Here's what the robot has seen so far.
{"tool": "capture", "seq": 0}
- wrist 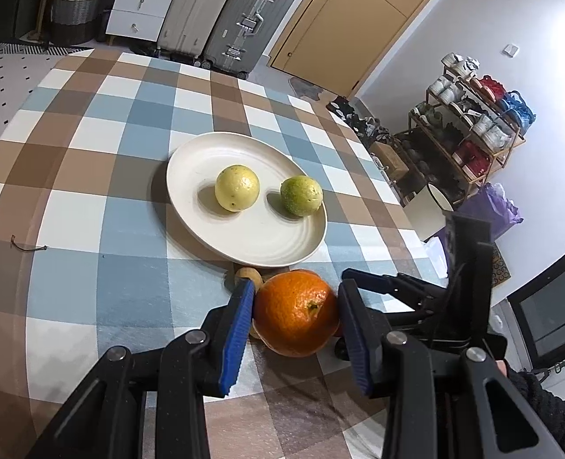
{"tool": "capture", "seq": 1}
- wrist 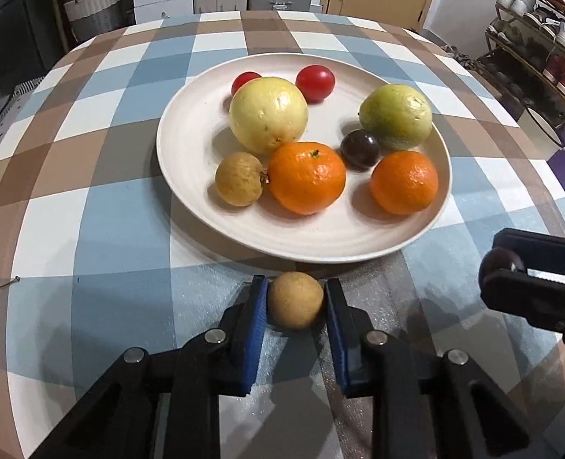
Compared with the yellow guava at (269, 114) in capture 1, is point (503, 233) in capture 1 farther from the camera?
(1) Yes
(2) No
(2) No

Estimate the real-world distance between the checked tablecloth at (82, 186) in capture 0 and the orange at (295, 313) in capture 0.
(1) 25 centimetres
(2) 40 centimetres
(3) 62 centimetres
(1) 25 centimetres

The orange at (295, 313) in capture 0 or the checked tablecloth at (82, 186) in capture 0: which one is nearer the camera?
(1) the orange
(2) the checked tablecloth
(1) the orange

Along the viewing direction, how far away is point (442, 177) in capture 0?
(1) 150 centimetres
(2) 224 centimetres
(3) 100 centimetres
(1) 150 centimetres

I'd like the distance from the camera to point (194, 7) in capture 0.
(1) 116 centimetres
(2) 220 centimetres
(1) 116 centimetres

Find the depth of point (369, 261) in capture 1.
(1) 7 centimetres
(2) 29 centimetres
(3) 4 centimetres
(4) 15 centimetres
(4) 15 centimetres

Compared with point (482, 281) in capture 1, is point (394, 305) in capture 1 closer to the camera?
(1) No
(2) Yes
(1) No

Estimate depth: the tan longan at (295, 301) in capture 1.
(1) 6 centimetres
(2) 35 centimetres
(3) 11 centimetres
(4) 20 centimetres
(3) 11 centimetres

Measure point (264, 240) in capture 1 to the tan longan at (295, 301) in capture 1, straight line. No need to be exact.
4 centimetres

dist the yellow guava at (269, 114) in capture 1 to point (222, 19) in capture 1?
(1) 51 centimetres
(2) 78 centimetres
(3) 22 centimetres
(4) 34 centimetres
(4) 34 centimetres

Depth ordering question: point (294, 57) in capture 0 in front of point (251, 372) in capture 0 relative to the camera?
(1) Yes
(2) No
(2) No

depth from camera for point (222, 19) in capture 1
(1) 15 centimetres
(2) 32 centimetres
(2) 32 centimetres

